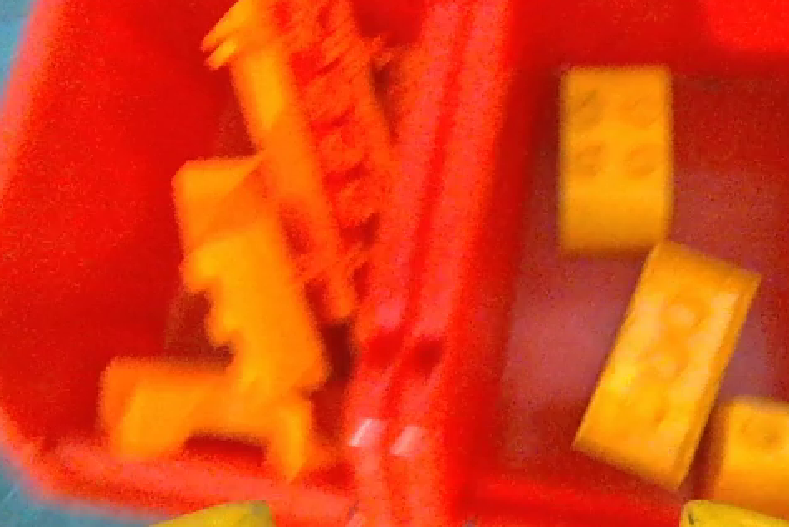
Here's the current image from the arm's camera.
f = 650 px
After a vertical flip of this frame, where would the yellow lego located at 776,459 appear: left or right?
Right.
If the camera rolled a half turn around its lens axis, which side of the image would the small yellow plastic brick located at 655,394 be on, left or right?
Left.
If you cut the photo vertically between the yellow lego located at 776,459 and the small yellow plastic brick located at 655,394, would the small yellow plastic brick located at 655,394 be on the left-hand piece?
Yes.
